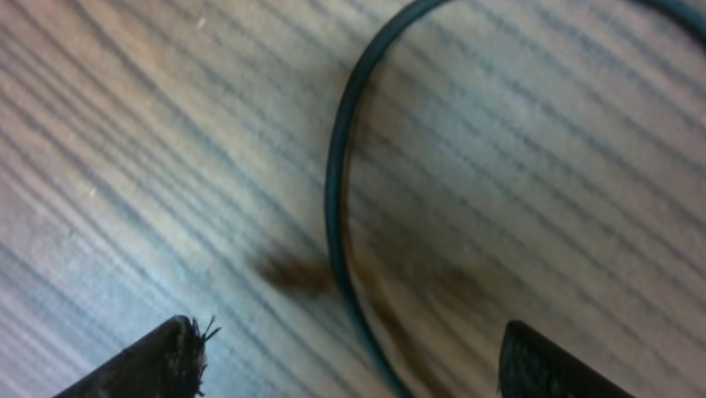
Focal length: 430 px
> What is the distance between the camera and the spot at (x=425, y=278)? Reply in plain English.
The spot at (x=425, y=278) is at a depth of 119 millimeters.
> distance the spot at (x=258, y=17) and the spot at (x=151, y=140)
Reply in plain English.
From the spot at (x=258, y=17) to the spot at (x=151, y=140) it is 45 millimeters.
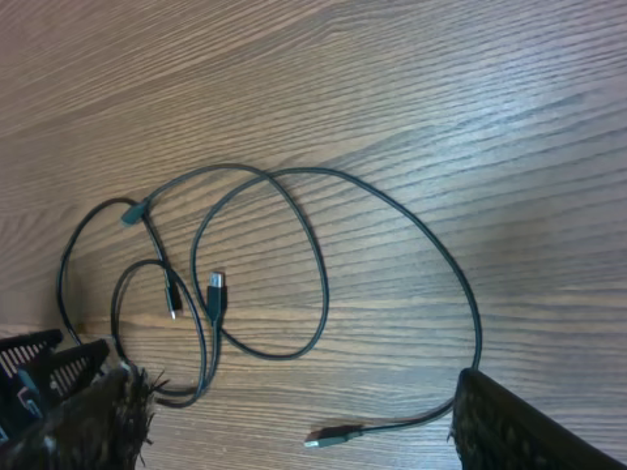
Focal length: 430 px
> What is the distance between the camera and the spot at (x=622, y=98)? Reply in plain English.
The spot at (x=622, y=98) is at a depth of 251 millimeters.
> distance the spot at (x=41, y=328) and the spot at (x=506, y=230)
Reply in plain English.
From the spot at (x=41, y=328) to the spot at (x=506, y=230) it is 488 millimeters.
